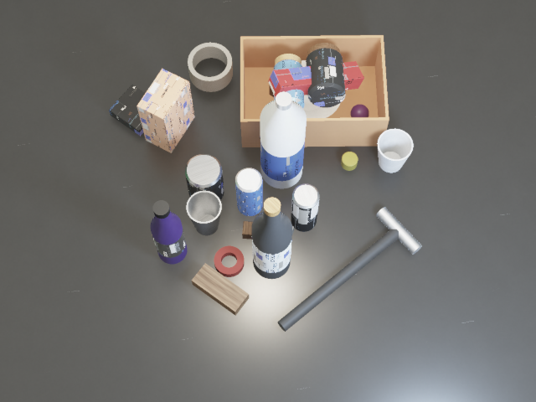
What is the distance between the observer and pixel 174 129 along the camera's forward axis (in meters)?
2.011

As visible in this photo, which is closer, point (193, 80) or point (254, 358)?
point (254, 358)

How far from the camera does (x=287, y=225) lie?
5.846ft

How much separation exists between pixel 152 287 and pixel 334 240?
38.3 centimetres

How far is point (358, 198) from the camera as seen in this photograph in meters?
2.027

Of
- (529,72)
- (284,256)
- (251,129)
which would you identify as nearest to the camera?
(284,256)

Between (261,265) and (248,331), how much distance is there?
13.4 centimetres

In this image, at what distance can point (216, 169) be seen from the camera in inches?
76.05

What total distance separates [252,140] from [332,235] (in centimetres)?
26.3

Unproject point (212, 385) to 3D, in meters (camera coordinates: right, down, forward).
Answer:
(-0.108, 0.357, 1.877)

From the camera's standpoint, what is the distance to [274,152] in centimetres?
187.7

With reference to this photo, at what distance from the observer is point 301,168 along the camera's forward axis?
201.2cm

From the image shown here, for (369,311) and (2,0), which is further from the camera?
(2,0)

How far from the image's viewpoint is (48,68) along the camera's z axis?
2.147m

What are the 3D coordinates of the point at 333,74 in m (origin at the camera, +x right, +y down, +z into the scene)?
(0.134, -0.258, 1.974)

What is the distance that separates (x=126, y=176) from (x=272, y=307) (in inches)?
16.58

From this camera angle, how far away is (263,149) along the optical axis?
1.909m
